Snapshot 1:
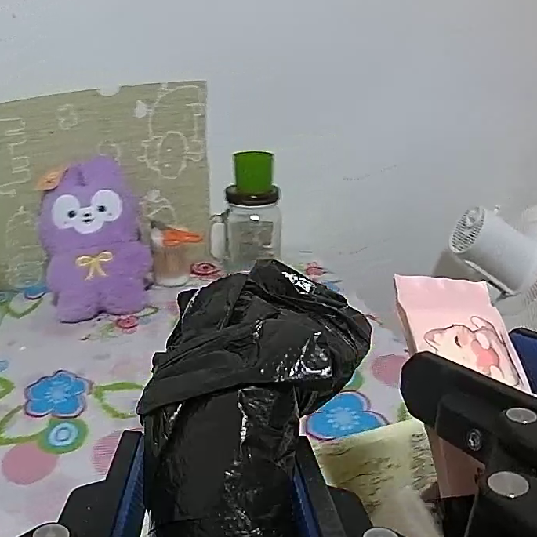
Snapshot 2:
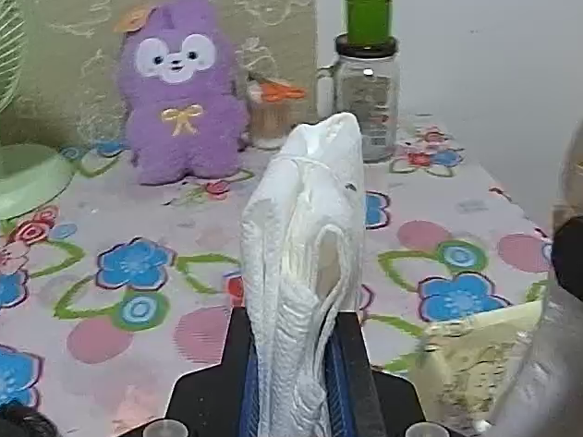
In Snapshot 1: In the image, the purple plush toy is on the left.
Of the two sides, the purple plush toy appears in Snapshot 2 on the left.
